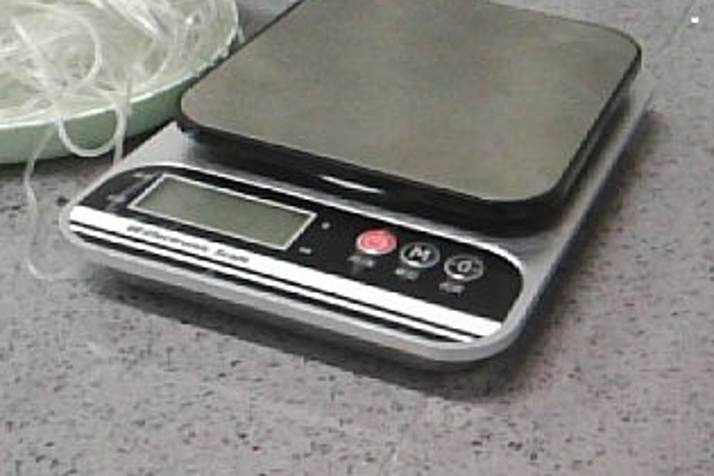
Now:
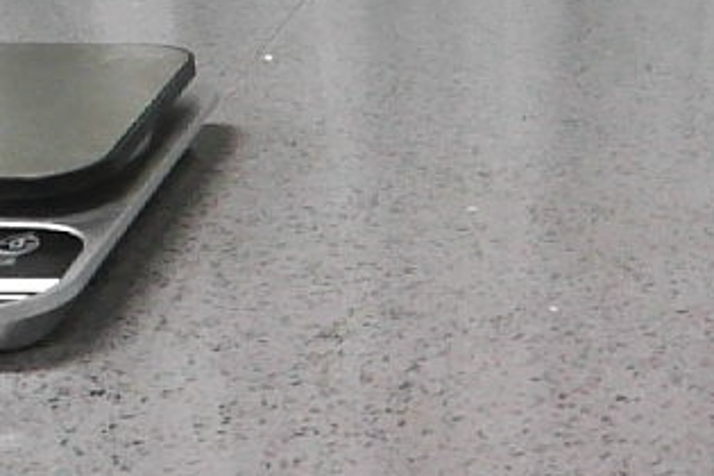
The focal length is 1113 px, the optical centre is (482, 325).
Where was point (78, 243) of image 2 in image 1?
[518, 279]
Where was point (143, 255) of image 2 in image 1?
[564, 276]
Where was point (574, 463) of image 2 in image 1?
out of view
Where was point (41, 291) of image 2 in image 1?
[485, 335]
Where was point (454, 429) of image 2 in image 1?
out of view
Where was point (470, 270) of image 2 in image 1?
out of view
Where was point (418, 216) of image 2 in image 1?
out of view
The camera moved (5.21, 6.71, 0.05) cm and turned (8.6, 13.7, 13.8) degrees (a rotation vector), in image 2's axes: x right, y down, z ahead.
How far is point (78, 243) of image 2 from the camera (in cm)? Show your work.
Match in image 1: (518, 279)
Lens distortion: small
With the camera's turn undone = (518, 279) rotated by (-8.6, -13.7, -13.8) degrees = (258, 472)
Disparity in y = 472 - 243 = 229 px
Pixels from centre = 472 - 325 = 147 px
Depth = (focal length × move down - pixels from centre × move ahead) / disparity = (1113 × 6.71 - 147 × 0.05) / 229 = (7468.23 - 7.35) / 229 = 7460.88 / 229 = 32.6 cm
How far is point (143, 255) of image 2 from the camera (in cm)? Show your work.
Match in image 1: (564, 276)
Lens distortion: small
With the camera's turn undone = (564, 276) rotated by (-8.6, -13.7, -13.8) degrees = (304, 457)
Disparity in y = 457 - 255 = 202 px
Pixels from centre = 457 - 325 = 132 px
Depth = (focal length × move down - pixels from centre × move ahead) / disparity = (1113 × 6.71 - 132 × 0.05) / 202 = (7468.23 - 6.6) / 202 = 7461.63 / 202 = 36.9 cm
